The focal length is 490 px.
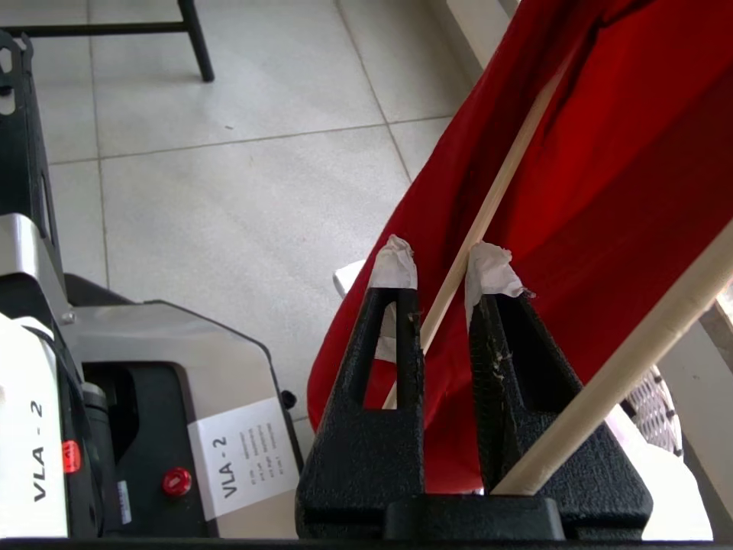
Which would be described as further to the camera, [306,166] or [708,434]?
[306,166]

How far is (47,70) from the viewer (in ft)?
3.806

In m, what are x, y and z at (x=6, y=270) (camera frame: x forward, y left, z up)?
(0.370, 0.257, 0.003)

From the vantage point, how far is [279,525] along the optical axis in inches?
20.03

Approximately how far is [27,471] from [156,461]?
0.853 ft

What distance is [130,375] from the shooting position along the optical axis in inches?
22.79

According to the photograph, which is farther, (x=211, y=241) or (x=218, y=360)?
(x=211, y=241)

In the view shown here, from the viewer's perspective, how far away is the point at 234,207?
1015mm

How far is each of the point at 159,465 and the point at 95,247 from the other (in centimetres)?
55.5

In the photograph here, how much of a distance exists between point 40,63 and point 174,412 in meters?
1.028

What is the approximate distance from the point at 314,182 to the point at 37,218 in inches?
27.41

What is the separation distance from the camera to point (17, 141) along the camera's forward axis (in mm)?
432

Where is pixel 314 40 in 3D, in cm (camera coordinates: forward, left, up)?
(129.8, 13.2, 61.4)

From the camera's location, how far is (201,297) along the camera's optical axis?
907mm

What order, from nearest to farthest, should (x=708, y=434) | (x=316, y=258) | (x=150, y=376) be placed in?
(x=150, y=376)
(x=708, y=434)
(x=316, y=258)

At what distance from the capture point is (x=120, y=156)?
105.4 cm

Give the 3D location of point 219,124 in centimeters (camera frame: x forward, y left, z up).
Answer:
(112.2, 32.4, 33.5)

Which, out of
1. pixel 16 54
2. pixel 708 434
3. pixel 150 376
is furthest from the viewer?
pixel 708 434

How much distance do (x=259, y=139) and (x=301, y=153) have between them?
100 millimetres

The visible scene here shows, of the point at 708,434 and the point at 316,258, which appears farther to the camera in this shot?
the point at 316,258

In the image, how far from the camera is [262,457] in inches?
21.23

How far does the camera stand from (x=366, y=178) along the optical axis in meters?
1.082
